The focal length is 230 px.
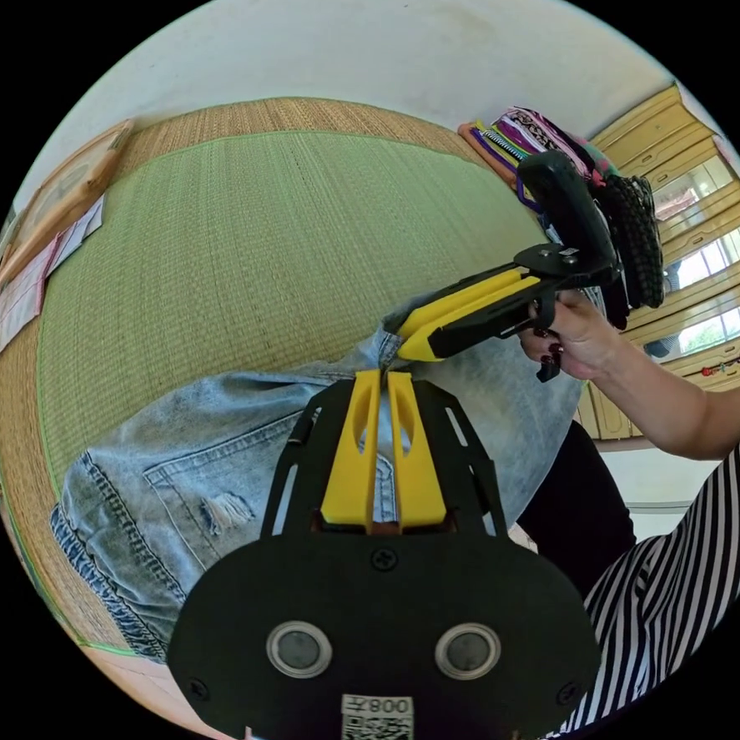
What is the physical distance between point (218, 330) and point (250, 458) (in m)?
0.157

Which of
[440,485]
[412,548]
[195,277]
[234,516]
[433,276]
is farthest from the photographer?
[433,276]

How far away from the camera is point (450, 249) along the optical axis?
1.416 ft

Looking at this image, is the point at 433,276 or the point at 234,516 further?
the point at 433,276

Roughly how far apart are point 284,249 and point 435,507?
36.4 cm

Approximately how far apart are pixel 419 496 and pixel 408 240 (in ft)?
1.435

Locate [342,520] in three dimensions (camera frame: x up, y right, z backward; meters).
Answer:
(-0.043, -0.009, -0.060)

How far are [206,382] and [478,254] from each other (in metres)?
0.553

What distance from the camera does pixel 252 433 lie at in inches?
8.47

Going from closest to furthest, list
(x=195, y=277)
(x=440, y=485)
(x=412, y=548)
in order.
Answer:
(x=412, y=548) < (x=440, y=485) < (x=195, y=277)

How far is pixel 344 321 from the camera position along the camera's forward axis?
315 millimetres

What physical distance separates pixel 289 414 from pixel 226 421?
2.58 inches

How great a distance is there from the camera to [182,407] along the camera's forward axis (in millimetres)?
191

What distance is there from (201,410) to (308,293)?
0.646 feet

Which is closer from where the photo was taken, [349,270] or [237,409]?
[237,409]

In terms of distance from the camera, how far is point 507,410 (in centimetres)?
34.1

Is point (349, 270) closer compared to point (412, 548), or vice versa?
point (412, 548)

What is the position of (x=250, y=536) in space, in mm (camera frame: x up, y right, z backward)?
(-171, -128, -190)

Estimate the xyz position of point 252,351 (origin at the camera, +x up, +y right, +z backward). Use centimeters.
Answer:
(2.3, -14.1, -26.4)

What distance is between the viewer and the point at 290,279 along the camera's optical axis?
0.304 metres

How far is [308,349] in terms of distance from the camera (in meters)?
0.289

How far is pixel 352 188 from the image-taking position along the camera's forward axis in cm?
39.0

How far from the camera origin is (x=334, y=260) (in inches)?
13.15
